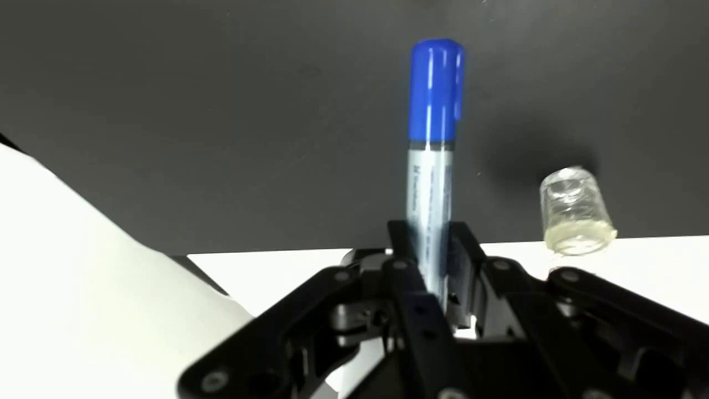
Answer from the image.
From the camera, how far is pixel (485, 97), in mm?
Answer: 348
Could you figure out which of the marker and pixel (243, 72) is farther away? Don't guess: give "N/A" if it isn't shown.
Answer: pixel (243, 72)
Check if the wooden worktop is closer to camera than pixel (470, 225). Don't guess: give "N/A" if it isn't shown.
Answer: N/A
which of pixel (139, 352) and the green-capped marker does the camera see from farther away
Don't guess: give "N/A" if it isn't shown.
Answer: N/A
